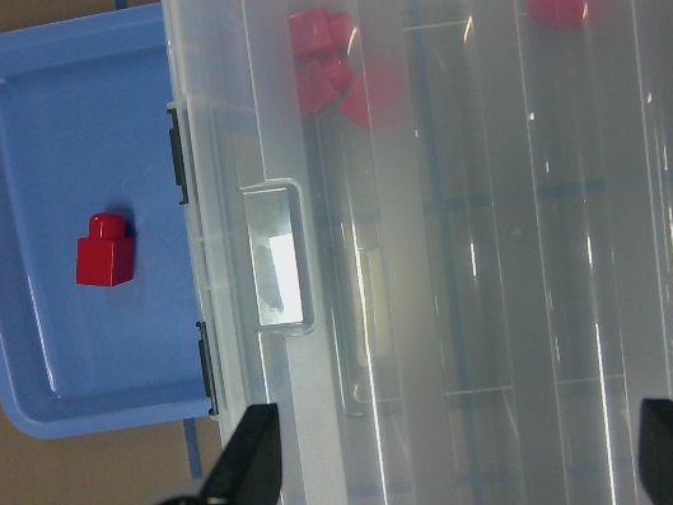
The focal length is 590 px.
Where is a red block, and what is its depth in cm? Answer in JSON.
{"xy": [103, 252], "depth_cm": 47.4}
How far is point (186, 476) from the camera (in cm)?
51.0
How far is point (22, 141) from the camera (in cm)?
49.9
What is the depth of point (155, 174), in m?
0.495
